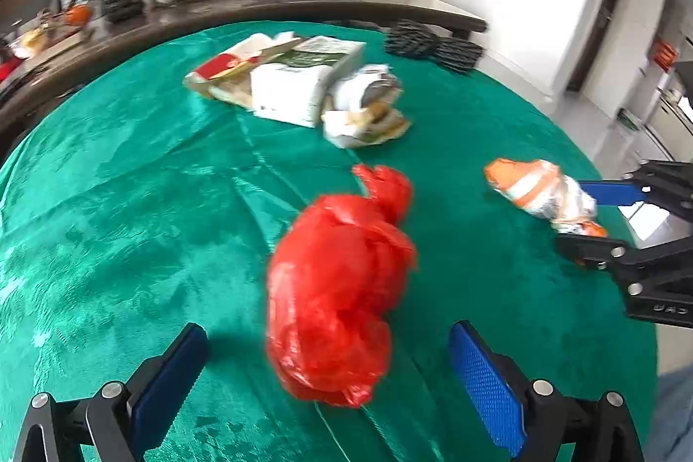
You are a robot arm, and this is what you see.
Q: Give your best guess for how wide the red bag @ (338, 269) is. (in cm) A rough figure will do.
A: 5
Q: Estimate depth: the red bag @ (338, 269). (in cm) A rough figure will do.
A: 9
